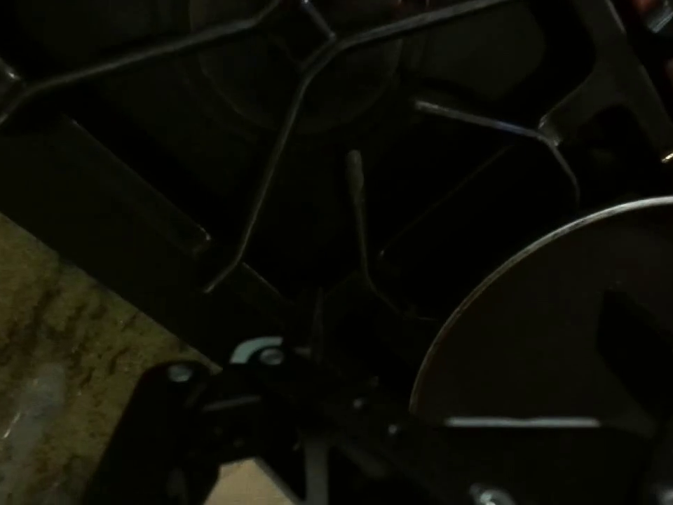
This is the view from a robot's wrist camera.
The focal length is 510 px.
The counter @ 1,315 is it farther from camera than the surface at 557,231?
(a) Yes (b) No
a

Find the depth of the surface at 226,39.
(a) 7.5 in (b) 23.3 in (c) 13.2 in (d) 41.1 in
a

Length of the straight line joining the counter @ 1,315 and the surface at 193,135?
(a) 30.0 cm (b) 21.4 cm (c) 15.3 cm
c

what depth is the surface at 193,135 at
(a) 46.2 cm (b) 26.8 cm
b

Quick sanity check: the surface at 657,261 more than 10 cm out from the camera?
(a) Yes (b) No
a

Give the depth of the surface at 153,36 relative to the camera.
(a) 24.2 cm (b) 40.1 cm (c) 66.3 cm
a

